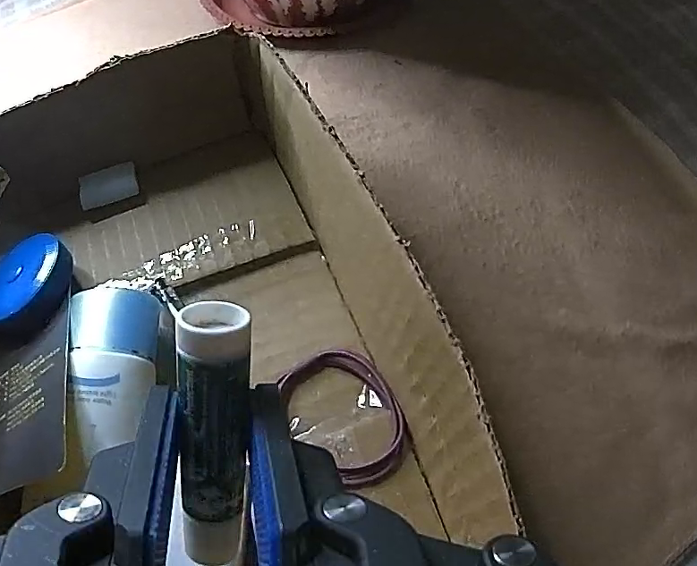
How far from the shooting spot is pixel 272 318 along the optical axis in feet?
0.76

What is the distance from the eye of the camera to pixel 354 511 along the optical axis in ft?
0.27

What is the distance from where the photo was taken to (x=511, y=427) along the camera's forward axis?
0.700 ft

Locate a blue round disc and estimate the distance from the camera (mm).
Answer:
[26,288], 202 mm

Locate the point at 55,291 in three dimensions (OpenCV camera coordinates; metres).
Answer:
(-0.120, 0.004, 0.206)

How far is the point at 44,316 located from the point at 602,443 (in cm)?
24.0

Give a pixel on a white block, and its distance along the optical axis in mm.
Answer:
(108,185), 248 mm

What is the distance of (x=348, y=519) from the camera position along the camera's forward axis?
7.9 cm

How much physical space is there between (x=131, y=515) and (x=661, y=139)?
0.34m

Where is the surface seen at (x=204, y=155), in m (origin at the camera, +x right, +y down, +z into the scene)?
(-0.073, -0.066, 0.272)

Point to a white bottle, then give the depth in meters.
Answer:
(111, 364), 0.187 meters

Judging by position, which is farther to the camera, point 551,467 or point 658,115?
point 658,115

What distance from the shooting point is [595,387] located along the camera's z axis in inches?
8.72

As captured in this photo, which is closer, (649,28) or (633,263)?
(633,263)

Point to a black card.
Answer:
(30, 409)

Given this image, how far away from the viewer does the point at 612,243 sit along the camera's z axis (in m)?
0.26

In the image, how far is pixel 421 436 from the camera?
0.19 meters

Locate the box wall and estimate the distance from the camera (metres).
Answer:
[299,140], 0.230 metres

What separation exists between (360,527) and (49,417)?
143mm

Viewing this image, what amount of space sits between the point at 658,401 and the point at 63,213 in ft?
0.99

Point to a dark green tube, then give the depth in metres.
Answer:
(214, 400), 0.106 metres

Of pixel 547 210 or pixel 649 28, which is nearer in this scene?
pixel 547 210

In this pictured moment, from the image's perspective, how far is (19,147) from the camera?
227mm
